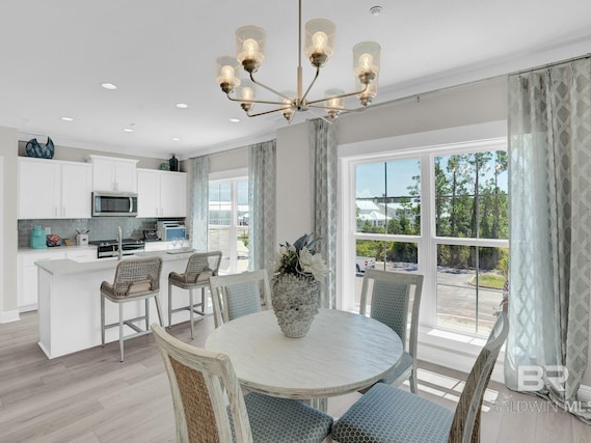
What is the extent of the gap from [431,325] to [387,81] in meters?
2.44

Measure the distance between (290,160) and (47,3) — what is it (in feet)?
8.78

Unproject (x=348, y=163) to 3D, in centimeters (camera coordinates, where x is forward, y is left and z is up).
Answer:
(380, -62, 67)

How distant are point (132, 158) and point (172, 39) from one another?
4555mm

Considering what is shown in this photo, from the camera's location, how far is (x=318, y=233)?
3813 mm

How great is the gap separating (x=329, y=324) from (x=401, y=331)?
585 millimetres

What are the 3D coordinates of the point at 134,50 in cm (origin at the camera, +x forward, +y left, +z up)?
(253, 122, 130)

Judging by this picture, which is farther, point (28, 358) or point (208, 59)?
point (28, 358)

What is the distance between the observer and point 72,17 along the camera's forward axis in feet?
6.95

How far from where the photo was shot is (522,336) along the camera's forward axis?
2.57 metres

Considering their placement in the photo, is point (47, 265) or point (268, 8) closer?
point (268, 8)

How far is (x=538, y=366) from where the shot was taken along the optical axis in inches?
99.3

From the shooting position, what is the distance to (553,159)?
95.2 inches

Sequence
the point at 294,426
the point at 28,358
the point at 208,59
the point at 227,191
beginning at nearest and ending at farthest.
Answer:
the point at 294,426
the point at 208,59
the point at 28,358
the point at 227,191

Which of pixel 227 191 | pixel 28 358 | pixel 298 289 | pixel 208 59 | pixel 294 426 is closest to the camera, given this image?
pixel 294 426

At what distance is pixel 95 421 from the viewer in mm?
2319

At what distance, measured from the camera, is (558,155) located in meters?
2.41

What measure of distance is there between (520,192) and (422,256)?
1.09 metres

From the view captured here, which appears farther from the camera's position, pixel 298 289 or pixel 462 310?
pixel 462 310

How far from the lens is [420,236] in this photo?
3.37 m

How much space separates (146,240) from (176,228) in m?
0.58

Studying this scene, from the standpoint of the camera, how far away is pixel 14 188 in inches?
175

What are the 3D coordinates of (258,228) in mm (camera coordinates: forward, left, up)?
(4925, 553, -110)
